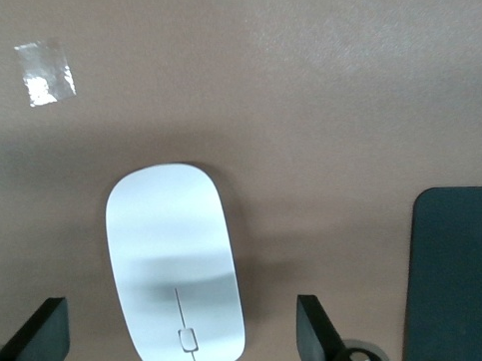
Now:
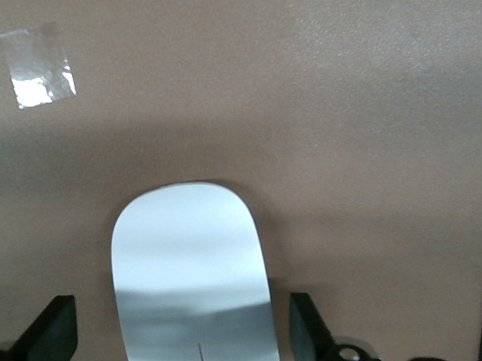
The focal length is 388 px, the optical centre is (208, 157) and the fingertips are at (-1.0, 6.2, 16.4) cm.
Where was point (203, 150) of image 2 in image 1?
[178, 137]
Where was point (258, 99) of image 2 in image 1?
[222, 96]
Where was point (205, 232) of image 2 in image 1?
[180, 204]
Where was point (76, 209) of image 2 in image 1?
[77, 187]
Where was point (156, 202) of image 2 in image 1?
[141, 181]
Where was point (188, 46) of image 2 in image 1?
[164, 55]
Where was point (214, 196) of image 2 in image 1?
[187, 176]
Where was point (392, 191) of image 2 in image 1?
[332, 169]
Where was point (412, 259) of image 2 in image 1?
[351, 226]
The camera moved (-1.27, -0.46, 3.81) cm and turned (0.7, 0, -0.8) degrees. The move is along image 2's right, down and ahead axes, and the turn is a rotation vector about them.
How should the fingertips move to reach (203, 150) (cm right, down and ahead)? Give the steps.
Match in image 1: (178, 137)
Lens distortion: small
With the camera's turn undone = (178, 137) rotated by (-0.7, 0, 0.8) degrees = (178, 141)
Parallax in x = 178 - 203 = -25 px
Pixels from centre = 178 - 208 = -30 px
Depth = (focal length × move right - pixels from centre × move ahead) / parallax = (388 × (-1.27) - (-30) × 3.81) / (-25) = (-492.76 - (-114.3)) / (-25) = -378.46 / (-25) = 15.1 cm
Right of the camera = (x - centre x) × depth / focal length = (203 - 208) × 15.1 / 388 = -0.2 cm
Down from the camera = (y - centre y) × depth / focal length = (150 - 157) × 15.1 / 388 = -0.3 cm
Offset = (right, down, depth) - fingertips = (-0.2, -0.3, 15.1) - (-1.0, 6.2, 16.4) = (0.8, -6.5, -1.3) cm
Is that point where the fingertips would close? no
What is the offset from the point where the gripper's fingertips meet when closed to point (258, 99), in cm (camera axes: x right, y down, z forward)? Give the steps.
Match in image 1: (222, 96)
Lens distortion: small
With the camera's turn undone = (222, 96) rotated by (-0.7, 0, 0.8) degrees = (223, 101)
Parallax in x = 223 - 258 = -35 px
Pixels from centre = 223 - 208 = 15 px
Depth = (focal length × move right - pixels from centre × move ahead) / parallax = (388 × (-1.27) - 15 × 3.81) / (-35) = (-492.76 - 57.15) / (-35) = -549.91 / (-35) = 15.7 cm
Right of the camera = (x - centre x) × depth / focal length = (258 - 208) × 15.7 / 388 = 2.0 cm
Down from the camera = (y - centre y) × depth / focal length = (99 - 157) × 15.7 / 388 = -2.3 cm
Offset = (right, down, depth) - fingertips = (2.0, -2.3, 15.7) - (-1.0, 6.2, 16.4) = (3.0, -8.5, -0.7) cm
Is that point where the fingertips would close? no
